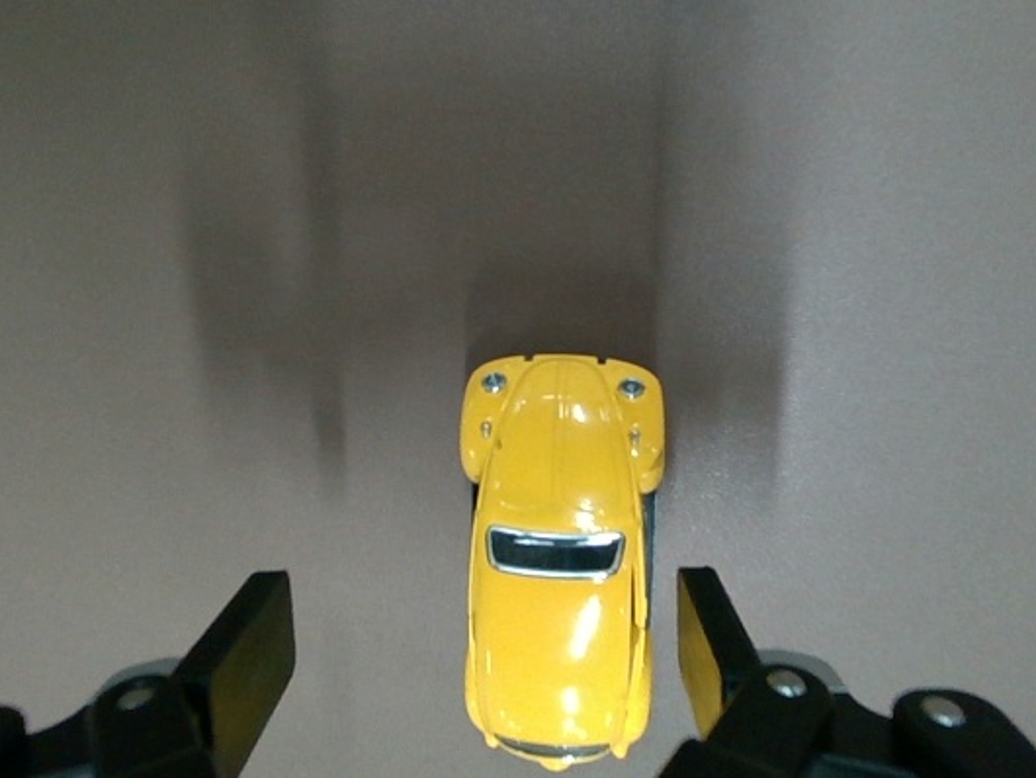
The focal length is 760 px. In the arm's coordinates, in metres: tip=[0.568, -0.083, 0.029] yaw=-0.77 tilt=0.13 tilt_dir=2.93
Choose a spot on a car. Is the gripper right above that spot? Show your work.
Car: at (561, 593)
Where the gripper would land: (486, 587)
Offset right in the picture ≈ 0.018 m
Offset up in the picture ≈ 0.005 m
Picture right, in the arm's axes = (cos(yaw), sin(yaw)) = (cos(-0.77), sin(-0.77)) = (0.718, -0.696)
Picture up, in the arm's axes = (-sin(yaw), cos(yaw)) = (0.696, 0.718)
Move = offset right × picture right + offset up × picture up = 0.018 × (0.718, -0.696) + 0.005 × (0.696, 0.718) = (0.016, -0.009) m
Goal = tip + move = (0.568, -0.083) + (0.016, -0.009) = (0.584, -0.092) m
Length of the move = √(0.016² + (-0.009)²) = 0.018 m
Lined up (within 0.02 m)? 0.018 < 0.02, so yes
